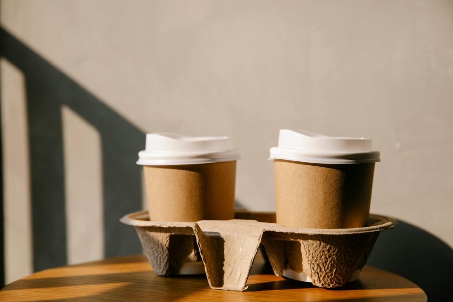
**Tell me the width of the disposable coffee cup @ column 188, row 186 in the real world. Roughly is fine.**
Roughly 77 millimetres.

**longest dimension the disposable coffee cup @ column 188, row 186
Roughly is fine.**
Roughly 118 millimetres.

**The white plastic lid @ column 322, row 148 — real length? Roughly is fine.**
Roughly 85 millimetres.

**Before I pick it up, is the coffee cup @ column 323, row 180 wider than 63 millimetres?**
Yes.

**Estimate the camera's range to the white plastic lid @ column 322, row 148. Roughly is fine.**
Roughly 560 millimetres.

